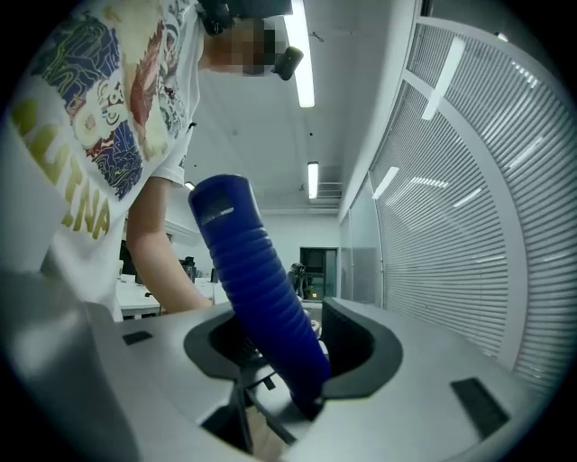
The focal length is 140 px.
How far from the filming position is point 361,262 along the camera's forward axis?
206.3 cm

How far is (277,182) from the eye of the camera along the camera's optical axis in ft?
12.034

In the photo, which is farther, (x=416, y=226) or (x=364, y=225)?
(x=364, y=225)

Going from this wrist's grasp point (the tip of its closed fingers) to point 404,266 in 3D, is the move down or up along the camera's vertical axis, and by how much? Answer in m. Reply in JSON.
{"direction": "down", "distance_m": 0.268}

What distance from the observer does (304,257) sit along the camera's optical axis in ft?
14.251

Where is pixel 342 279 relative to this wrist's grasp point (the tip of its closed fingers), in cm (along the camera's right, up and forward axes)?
(139.0, -132.0, 337.0)

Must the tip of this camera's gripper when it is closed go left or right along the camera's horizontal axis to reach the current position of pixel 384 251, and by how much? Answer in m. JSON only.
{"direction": "right", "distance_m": 1.034}

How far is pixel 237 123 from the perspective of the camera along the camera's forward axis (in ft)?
6.881

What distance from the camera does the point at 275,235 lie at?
456.5 centimetres

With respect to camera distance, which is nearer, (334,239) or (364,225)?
(364,225)

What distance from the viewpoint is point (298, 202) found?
451.8cm

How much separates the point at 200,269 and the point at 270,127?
4.994 meters

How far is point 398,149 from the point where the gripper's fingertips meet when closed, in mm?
1494

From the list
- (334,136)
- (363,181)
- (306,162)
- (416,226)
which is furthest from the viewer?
(306,162)

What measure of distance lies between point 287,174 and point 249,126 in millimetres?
1507

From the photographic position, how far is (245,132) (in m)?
2.290

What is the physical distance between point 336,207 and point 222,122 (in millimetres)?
3687

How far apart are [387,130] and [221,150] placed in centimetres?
311.3

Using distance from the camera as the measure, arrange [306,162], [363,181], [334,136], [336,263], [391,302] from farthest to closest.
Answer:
[336,263] → [306,162] → [334,136] → [363,181] → [391,302]

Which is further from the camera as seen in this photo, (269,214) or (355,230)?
(269,214)

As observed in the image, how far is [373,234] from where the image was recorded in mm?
1620

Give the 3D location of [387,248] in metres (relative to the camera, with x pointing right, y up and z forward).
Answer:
(1.015, -0.204, 1.261)

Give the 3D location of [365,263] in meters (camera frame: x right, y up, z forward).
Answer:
(1.112, -0.521, 1.863)

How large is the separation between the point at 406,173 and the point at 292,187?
3200mm

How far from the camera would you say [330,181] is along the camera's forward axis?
3.659m

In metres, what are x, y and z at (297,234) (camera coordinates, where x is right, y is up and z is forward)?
(0.172, -0.157, 4.511)

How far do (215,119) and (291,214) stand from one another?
3.531 m
